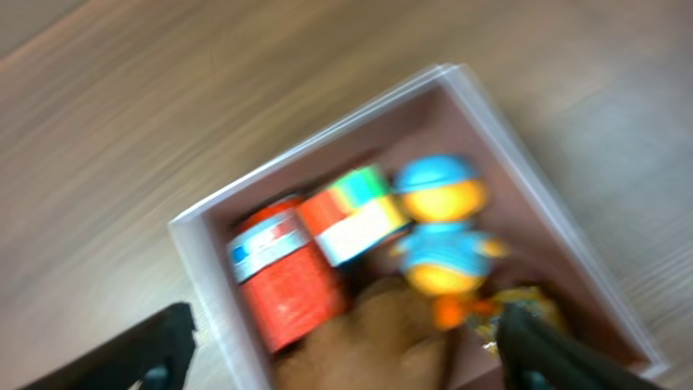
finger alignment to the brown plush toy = Right: 19 mm / down: 94 mm
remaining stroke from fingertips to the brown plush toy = 71 mm
